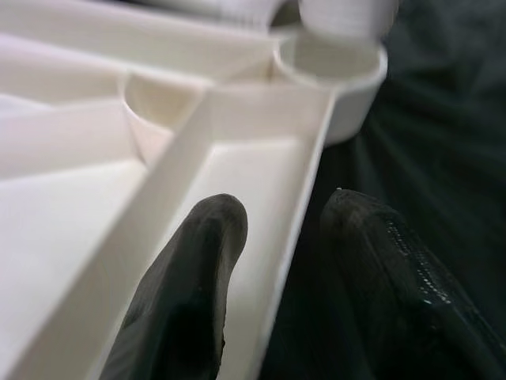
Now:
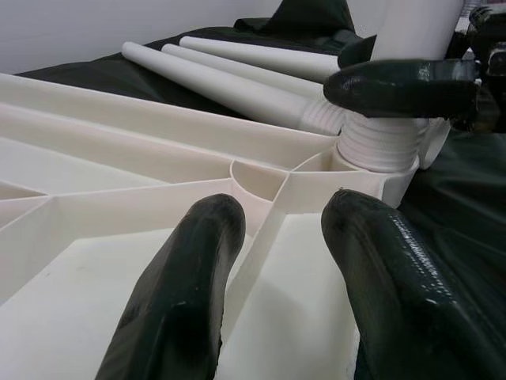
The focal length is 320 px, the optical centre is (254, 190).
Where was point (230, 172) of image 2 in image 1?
[133, 87]
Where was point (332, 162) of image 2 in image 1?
[272, 68]
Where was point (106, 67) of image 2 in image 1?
out of view
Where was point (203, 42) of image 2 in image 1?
out of view
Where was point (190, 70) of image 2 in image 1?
out of view
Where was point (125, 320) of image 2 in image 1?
on the gripper
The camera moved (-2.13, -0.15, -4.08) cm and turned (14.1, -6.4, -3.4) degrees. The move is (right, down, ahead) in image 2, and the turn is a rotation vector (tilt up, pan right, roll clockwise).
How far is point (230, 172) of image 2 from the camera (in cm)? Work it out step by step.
Match in image 1: (133, 87)
Lens distortion: small
With the camera's turn undone = (133, 87) rotated by (-14.1, 6.4, 3.4) degrees = (181, 166)
Disparity in x = 181 - 230 = -49 px
Pixels from centre = 181 - 254 = -73 px
Depth = (focal length · move right - pixels from centre · move ahead) / disparity = (320 · (-2.13) - (-73) · (-4.08)) / (-49) = (-681.6 - 297.84) / (-49) = -979.44 / (-49) = 20.0 cm
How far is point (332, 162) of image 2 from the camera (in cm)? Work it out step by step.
Match in image 1: (272, 68)
Lens distortion: small
With the camera's turn undone = (272, 68) rotated by (-14.1, 6.4, 3.4) degrees = (311, 153)
Disparity in x = 311 - 332 = -21 px
Pixels from centre = 311 - 254 = 57 px
Depth = (focal length · move right - pixels from centre · move ahead) / disparity = (320 · (-2.13) - 57 · (-4.08)) / (-21) = (-681.6 - (-232.56)) / (-21) = -449.04 / (-21) = 21.4 cm
